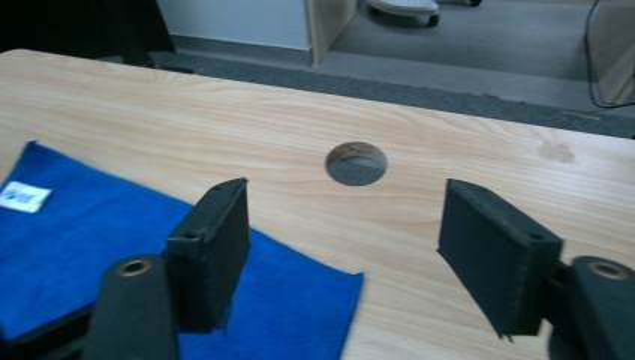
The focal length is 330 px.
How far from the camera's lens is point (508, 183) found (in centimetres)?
23.7

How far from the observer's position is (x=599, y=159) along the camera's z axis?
9.63 inches

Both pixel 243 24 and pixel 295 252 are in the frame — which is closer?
pixel 295 252

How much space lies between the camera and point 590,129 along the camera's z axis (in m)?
1.075

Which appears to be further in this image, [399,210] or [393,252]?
[399,210]

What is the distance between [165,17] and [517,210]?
1.910m

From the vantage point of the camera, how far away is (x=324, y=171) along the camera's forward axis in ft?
0.851

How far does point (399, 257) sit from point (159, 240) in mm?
164

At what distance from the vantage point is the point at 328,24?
1.504m

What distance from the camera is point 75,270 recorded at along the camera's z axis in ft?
0.711

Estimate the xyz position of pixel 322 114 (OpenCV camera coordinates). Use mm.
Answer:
(6, -61, 308)

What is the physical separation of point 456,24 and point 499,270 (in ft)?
6.083

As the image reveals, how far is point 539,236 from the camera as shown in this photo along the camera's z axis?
0.067 m

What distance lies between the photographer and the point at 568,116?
1122 millimetres

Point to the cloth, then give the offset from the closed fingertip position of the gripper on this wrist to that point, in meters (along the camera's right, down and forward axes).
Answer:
(111,248), offset (-0.153, 0.042, 0.114)

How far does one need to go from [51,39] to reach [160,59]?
0.416 meters

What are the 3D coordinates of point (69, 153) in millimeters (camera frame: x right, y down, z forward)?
(-231, -24, 302)

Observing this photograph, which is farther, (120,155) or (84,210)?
(120,155)
